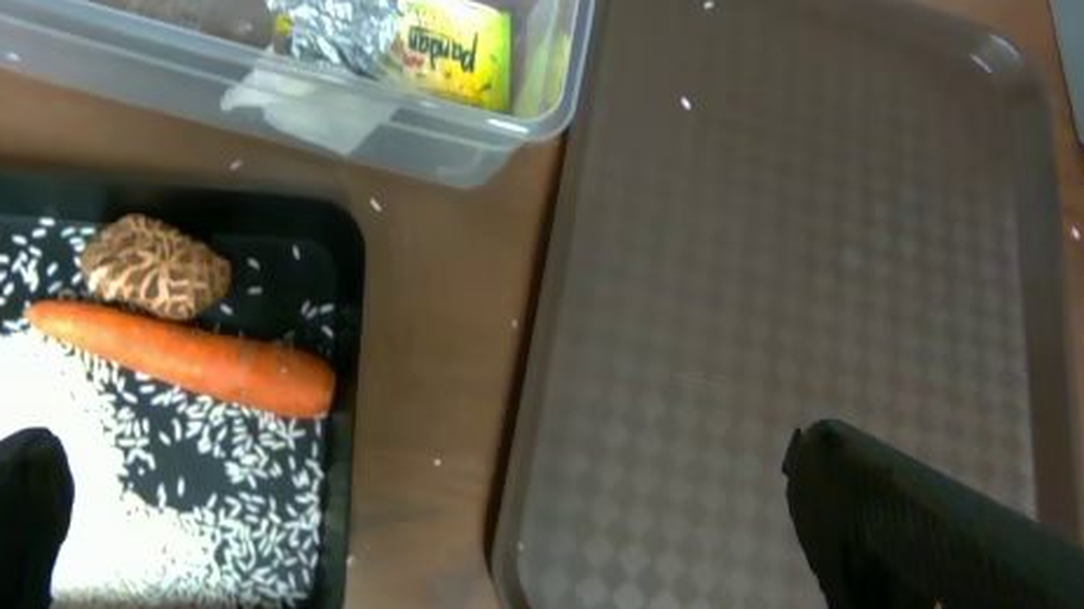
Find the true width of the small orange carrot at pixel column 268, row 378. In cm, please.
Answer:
2.5 cm
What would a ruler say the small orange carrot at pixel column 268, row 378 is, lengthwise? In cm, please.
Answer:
13.7 cm
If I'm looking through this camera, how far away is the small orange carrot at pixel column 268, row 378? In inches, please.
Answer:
12.7 in
